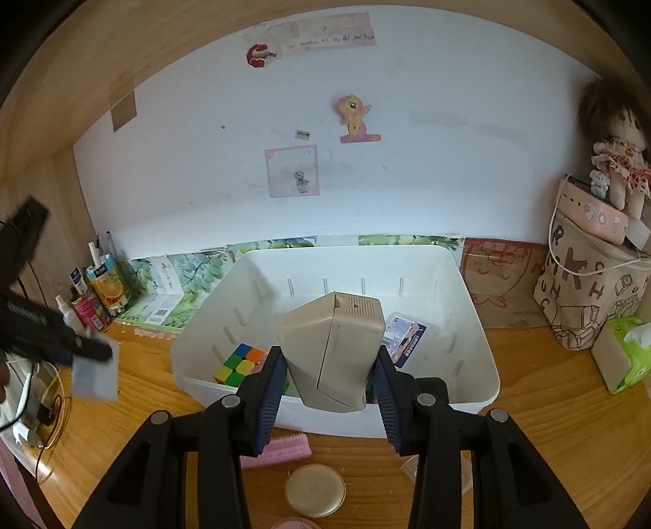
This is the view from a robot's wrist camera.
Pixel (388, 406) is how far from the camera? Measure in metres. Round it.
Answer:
0.08 m
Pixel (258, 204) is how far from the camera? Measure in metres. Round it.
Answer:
0.34 m
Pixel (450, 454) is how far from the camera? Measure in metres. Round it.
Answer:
0.05 m
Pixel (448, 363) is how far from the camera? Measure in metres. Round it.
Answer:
0.27 m
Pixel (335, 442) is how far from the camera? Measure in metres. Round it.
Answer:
0.22 m
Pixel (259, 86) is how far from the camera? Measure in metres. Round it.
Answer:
0.24 m
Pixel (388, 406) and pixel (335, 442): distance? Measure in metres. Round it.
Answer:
0.18 m
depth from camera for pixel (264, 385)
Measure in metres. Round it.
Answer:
0.08 m
